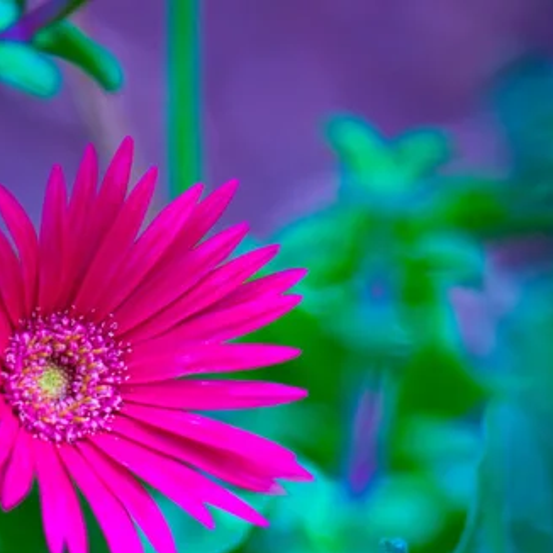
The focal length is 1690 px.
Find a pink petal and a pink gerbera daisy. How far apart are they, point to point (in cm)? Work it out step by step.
Pink petal: at (221, 440), depth ≈ 31.0 cm
Pink gerbera daisy: at (111, 360), depth ≈ 33.6 cm
Gap across the image ≈ 2.5 cm
Depth gap = 33.6 - 31.0 = 2.6 cm
Distance = sqrt(gap across the image^2 + depth gap^2) = sqrt(2.5^2 + 2.6^2) = 3.6 cm
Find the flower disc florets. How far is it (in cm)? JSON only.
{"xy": [65, 375], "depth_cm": 35.1}
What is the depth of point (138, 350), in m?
0.329
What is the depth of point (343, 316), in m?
0.483
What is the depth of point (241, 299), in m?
0.317
